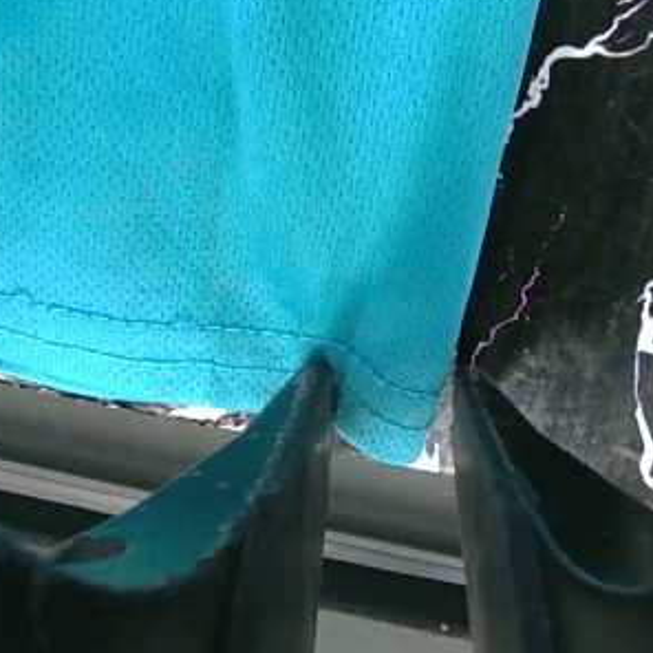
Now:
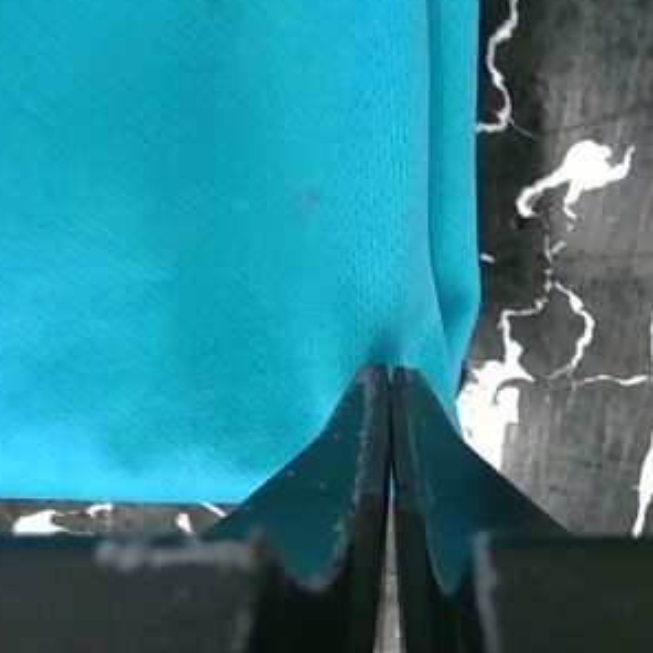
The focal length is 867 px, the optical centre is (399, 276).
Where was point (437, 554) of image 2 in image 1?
on the gripper
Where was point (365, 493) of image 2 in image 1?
on the gripper
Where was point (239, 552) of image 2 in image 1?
on the gripper
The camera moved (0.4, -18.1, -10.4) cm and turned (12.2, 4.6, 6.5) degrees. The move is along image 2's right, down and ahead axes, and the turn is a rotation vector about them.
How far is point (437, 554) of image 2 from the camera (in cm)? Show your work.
Match in image 1: it moves with the camera, so can't triangulate
Depth by eye ≈ 7.2 cm
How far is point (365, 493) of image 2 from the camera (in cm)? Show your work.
Match in image 1: it moves with the camera, so can't triangulate
Depth by eye ≈ 9.1 cm
